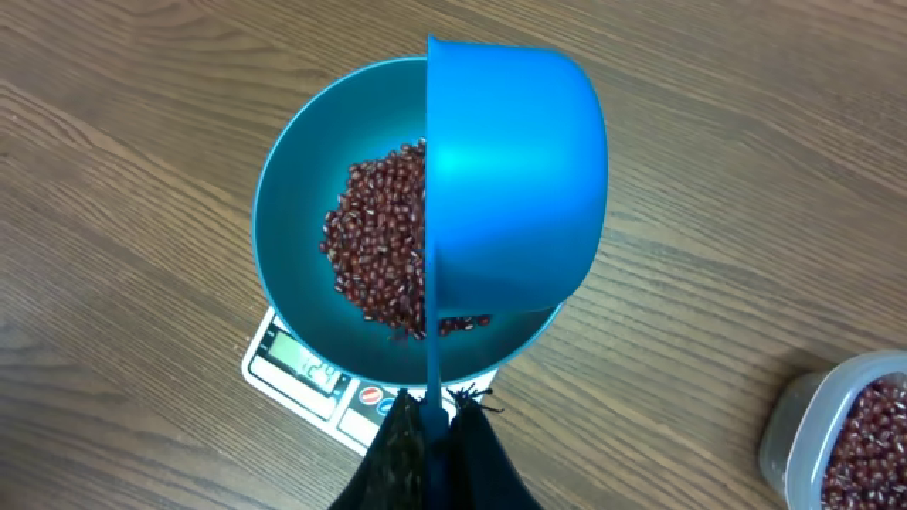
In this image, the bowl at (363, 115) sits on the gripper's left.
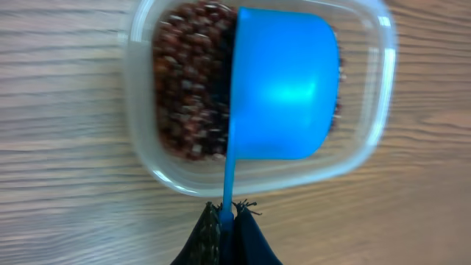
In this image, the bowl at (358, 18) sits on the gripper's right.
